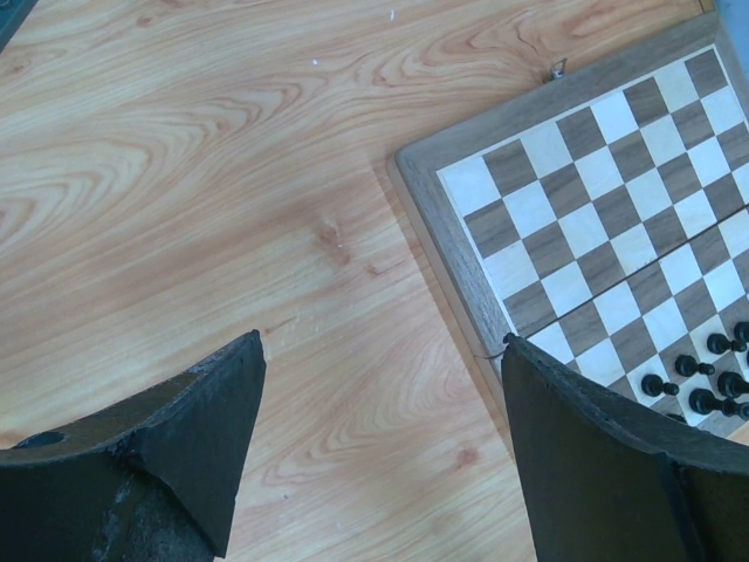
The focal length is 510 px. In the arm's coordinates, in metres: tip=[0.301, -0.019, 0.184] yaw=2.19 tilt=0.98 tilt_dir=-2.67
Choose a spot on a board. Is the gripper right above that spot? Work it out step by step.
Board: pixel (613, 228)
Where the gripper would land: (321, 332)
Error right in the picture ≈ 0.197 m
Error up in the picture ≈ 0.073 m
Picture right, in the arm's axes = (cos(yaw), sin(yaw)) = (cos(2.19), sin(2.19)) = (-0.580, 0.814)
Picture up, in the arm's axes = (-sin(yaw), cos(yaw)) = (-0.814, -0.580)
Move = error right * picture right + error up * picture up = 0.197 * (-0.580, 0.814) + 0.073 * (-0.814, -0.580) = (-0.174, 0.118) m
Goal = tip + move = (0.301, -0.019) + (-0.174, 0.118) = (0.127, 0.099) m
Distance to move = sqrt((-0.174)^2 + 0.118^2) = 0.210 m
Lined up (within 0.02 m)? 0.210 >= 0.02, so no
